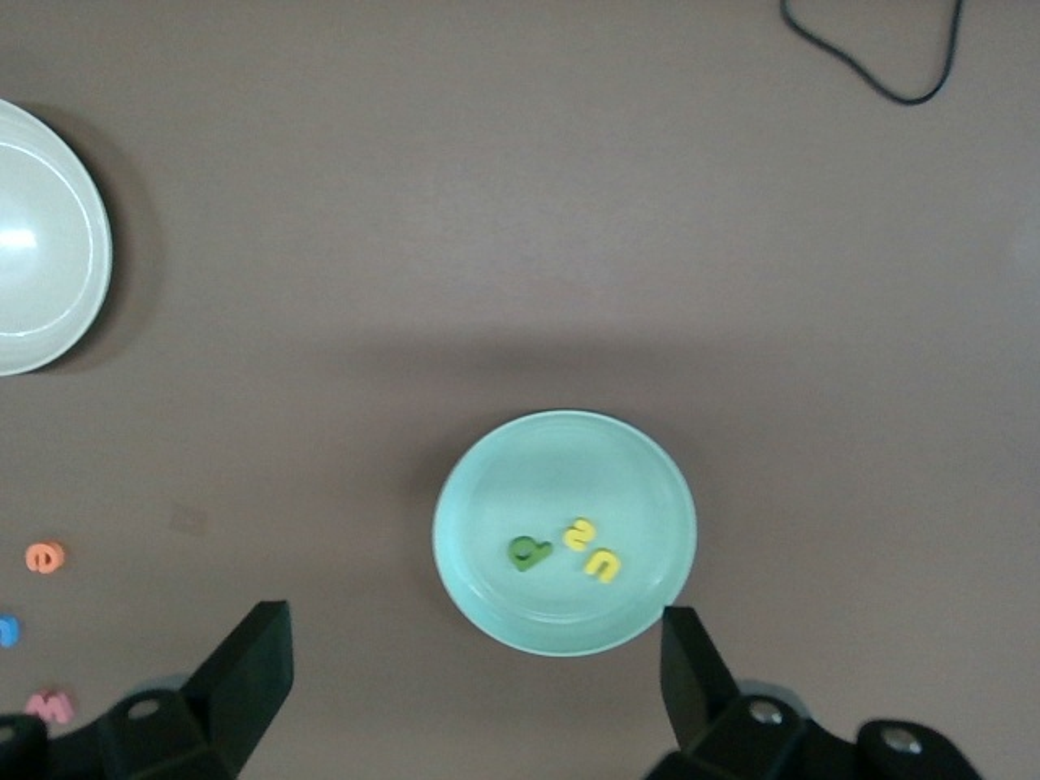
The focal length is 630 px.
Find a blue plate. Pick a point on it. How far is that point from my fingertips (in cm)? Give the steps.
Where the fingertips would meet: at (482, 621), depth ~ 16.4 cm
Blue plate: at (564, 520), depth ~ 49.8 cm
Forward = object depth - fingertip depth = 49.8 - 16.4 = 33.4 cm
Right of the fingertips ~ 4.3 cm
Down from the fingertips ~ 4.2 cm
Total distance = sqrt(forward**2 + right**2 + down**2) = sqrt(33.4**2 + 4.3**2 + 4.2**2) = 33.9 cm
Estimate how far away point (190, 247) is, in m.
0.473
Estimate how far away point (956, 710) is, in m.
0.524
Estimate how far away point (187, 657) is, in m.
0.528
